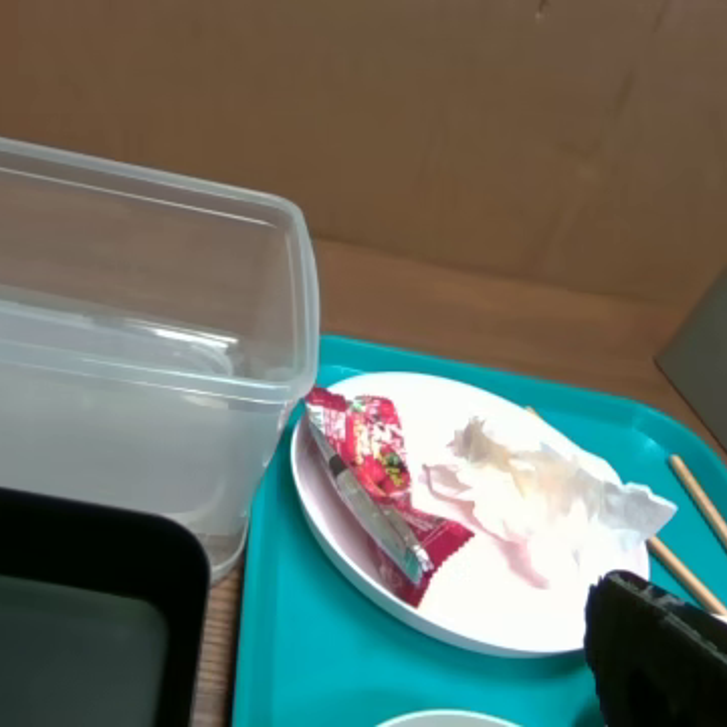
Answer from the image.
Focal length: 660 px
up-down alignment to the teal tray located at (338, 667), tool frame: 6.0 inches down
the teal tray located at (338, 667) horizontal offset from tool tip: 1.0 inches right
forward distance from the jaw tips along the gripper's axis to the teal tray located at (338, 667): 4.4 inches
